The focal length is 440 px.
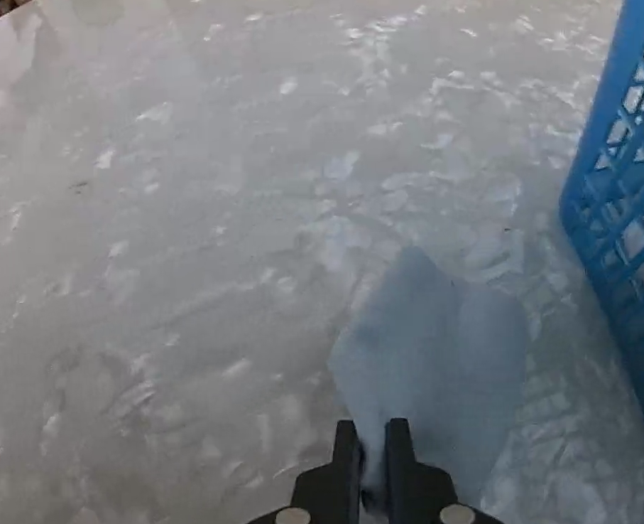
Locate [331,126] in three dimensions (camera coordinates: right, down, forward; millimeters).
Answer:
(3, -58, 180)

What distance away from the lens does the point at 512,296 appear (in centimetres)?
14.0

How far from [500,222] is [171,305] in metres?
0.13

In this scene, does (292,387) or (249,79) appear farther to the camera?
(249,79)

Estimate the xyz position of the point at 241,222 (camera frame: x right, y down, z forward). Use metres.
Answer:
(-0.031, -0.016, 0.166)

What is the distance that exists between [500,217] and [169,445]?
146 mm

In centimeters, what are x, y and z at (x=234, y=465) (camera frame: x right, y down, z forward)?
(-3.0, 6.5, 12.8)

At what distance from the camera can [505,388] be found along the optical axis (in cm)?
12.6

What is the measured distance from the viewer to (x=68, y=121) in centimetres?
21.4

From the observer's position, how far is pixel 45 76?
24.1 centimetres

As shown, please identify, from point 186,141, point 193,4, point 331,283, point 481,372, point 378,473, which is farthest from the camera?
point 193,4

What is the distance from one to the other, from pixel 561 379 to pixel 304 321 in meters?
0.09

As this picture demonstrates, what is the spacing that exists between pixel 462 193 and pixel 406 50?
0.297 ft

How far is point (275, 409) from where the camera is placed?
13.4cm

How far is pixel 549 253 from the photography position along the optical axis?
14.6 cm

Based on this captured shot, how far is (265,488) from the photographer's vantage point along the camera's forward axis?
4.87 inches

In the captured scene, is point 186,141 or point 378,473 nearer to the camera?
point 378,473

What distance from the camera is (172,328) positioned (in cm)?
15.1

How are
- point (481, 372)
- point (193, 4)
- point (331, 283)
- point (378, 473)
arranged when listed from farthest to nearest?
point (193, 4), point (331, 283), point (481, 372), point (378, 473)

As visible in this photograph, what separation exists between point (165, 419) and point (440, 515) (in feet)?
0.34

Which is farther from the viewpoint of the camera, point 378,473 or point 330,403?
point 330,403

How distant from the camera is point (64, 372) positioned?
150 mm

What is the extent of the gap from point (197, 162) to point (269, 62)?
0.07m
